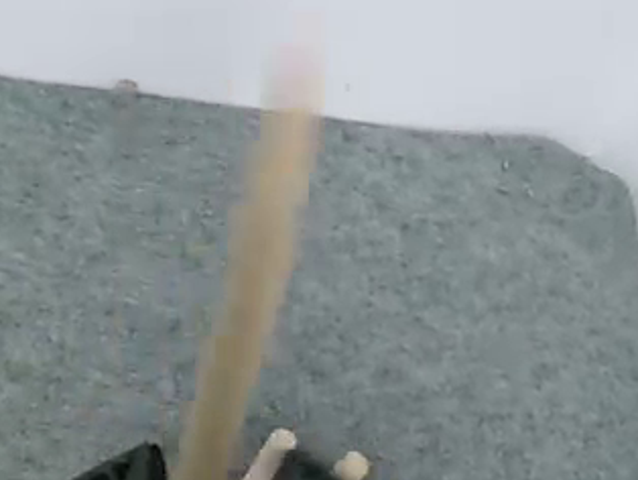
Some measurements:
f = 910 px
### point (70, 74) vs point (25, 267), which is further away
point (70, 74)

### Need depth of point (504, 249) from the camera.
526 mm

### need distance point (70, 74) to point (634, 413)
342 mm

